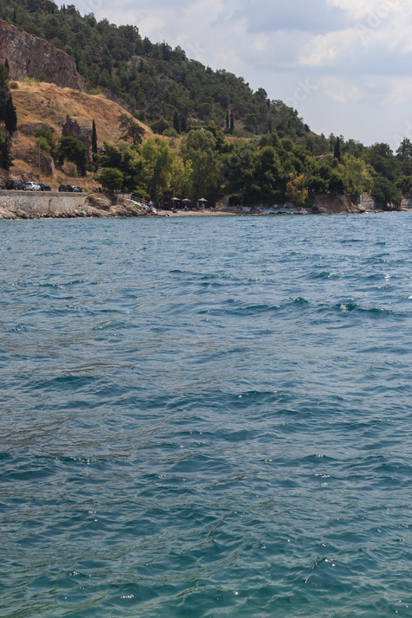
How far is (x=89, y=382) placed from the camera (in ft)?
46.4

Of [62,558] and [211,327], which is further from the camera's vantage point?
[211,327]

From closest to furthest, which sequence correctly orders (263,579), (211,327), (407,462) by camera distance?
(263,579)
(407,462)
(211,327)

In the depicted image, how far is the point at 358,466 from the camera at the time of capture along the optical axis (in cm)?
965

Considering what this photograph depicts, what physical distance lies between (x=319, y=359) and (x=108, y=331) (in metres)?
6.53

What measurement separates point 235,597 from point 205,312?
1606 cm

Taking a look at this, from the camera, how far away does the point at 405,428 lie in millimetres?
11151

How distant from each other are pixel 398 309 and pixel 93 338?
10.9 m

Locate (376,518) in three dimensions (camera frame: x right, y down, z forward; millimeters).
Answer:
(2072, 2528, 8149)

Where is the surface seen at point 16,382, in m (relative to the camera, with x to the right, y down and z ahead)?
(-4.06, 1.56, 14.14)

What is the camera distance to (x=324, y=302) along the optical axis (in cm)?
2454

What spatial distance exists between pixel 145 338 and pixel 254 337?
3043mm

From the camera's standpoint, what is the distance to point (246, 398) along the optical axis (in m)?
13.0

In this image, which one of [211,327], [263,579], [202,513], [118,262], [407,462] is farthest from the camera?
[118,262]

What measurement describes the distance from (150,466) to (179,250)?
42.1 m

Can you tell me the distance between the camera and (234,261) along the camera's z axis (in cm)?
4200

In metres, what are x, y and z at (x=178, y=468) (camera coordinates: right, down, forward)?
(-0.39, 2.30, 9.65)

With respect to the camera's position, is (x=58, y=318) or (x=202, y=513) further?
(x=58, y=318)

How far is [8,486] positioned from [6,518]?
93 centimetres

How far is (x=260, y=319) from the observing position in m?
21.2

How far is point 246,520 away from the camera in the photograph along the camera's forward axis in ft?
26.5

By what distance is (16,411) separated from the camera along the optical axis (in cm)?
1227

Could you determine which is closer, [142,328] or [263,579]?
[263,579]
